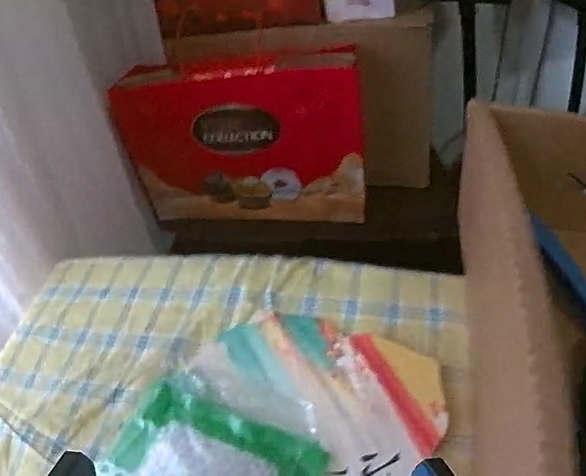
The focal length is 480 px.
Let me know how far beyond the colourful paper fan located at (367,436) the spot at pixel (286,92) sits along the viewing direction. 0.313 m
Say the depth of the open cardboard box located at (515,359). 0.183 m
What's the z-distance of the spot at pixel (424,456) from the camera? 0.239 m
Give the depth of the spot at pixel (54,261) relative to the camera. 0.445 m
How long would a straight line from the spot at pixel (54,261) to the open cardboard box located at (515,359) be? 0.428 m
